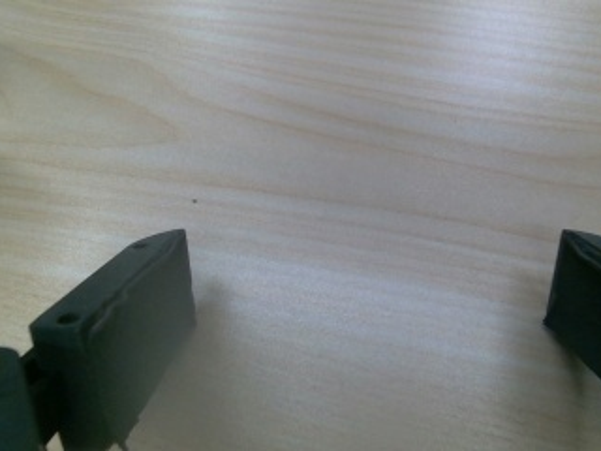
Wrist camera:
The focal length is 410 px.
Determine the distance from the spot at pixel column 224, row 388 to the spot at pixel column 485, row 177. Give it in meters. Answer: 0.09 metres
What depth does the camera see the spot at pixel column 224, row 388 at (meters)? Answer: 0.10 metres
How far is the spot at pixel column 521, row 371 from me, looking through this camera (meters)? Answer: 0.09 metres
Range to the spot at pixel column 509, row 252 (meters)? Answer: 0.11 metres
